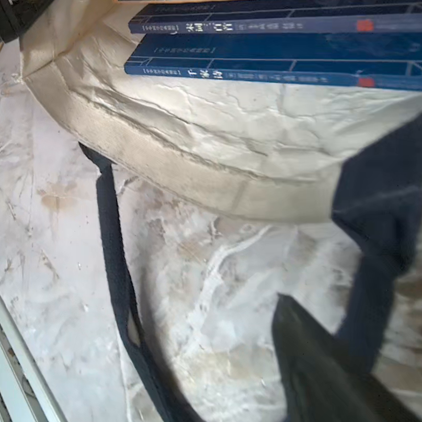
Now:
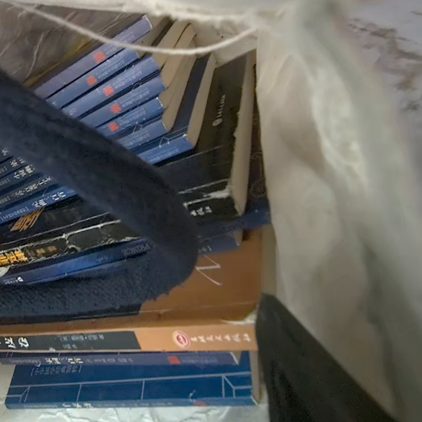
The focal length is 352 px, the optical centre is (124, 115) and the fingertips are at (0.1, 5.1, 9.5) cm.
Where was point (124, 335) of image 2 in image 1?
out of view
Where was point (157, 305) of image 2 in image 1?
out of view
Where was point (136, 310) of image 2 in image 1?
out of view
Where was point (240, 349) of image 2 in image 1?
out of view
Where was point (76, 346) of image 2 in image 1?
out of view
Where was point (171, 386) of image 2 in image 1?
[331, 65]
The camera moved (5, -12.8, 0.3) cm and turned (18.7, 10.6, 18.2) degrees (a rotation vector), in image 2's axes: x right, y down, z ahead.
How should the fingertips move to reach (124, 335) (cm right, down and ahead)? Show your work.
In image 1: out of view, so can't triangulate
Depth by eye ≈ 17.8 cm
Right of the camera ≈ 0.0 cm
Down from the camera ≈ 10.4 cm
From the fingertips = (right, down, depth) − fingertips = (0.0, 10.4, 17.8) − (0.1, 5.1, 9.5) = (-0.1, 5.3, 8.3) cm
If I closed now, would that point be between the fingertips? no
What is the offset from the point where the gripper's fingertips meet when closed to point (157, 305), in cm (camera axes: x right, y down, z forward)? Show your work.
In image 1: out of view, so can't triangulate
Depth by eye ≈ 17.6 cm
Right of the camera ≈ 1.6 cm
Down from the camera ≈ 8.8 cm
From the fingertips = (right, down, depth) − fingertips = (1.6, 8.8, 17.6) − (0.1, 5.1, 9.5) = (1.5, 3.7, 8.1) cm
If I closed now, would that point be between the fingertips? no
